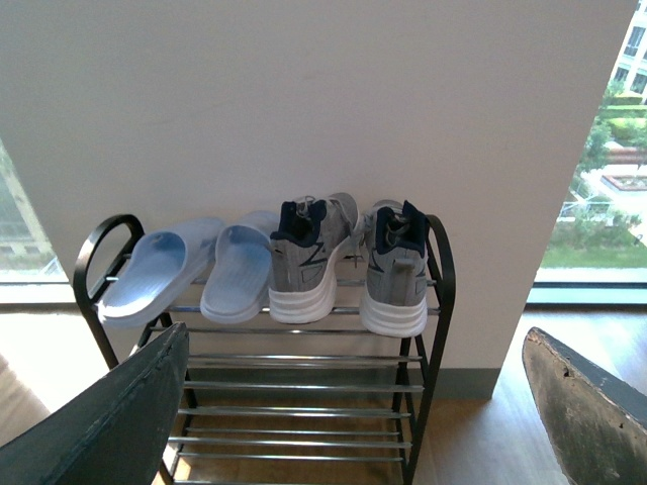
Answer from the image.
<question>Within 2 inches, is the end effector aimed at the grey knit sneaker seen at (313, 237)?</question>
<answer>No</answer>
<question>In the direction the fingers point, how far is the grey knit sneaker seen at (313, 237) ahead of the jaws? Roughly is fine. Reply in plain English.</question>
<answer>I'd say 12 inches.</answer>
